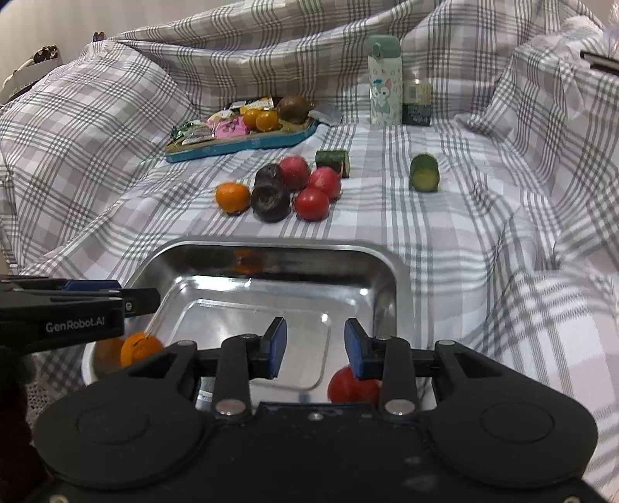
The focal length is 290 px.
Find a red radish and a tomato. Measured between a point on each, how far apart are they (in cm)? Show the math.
Red radish: at (323, 178), depth ~ 30.0 cm
Tomato: at (310, 203), depth ~ 28.2 cm
Gap in the image plane ~ 3.3 cm
Depth gap = 30.0 - 28.2 = 1.8 cm
Distance = sqrt(gap in the image plane**2 + depth gap**2) = sqrt(3.3**2 + 1.8**2) = 3.8 cm
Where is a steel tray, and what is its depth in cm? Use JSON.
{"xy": [220, 289], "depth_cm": 26.4}
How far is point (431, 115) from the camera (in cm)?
50.7
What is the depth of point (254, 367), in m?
0.090
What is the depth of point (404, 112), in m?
0.494
